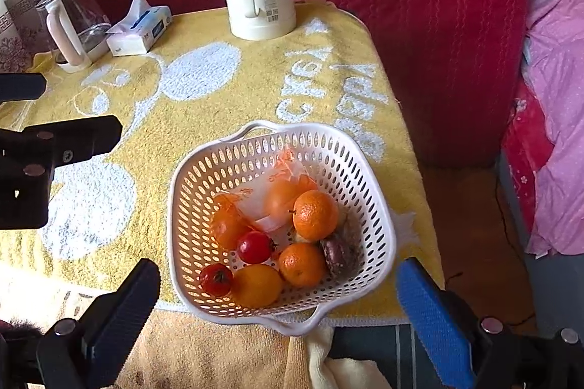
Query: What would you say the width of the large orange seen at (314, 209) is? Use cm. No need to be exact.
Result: 4 centimeters
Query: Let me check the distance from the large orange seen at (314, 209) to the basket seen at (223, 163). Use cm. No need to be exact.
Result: 10 centimeters
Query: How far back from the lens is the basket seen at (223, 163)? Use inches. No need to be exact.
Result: 12 inches
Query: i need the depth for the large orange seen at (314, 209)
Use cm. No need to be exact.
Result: 24 centimeters
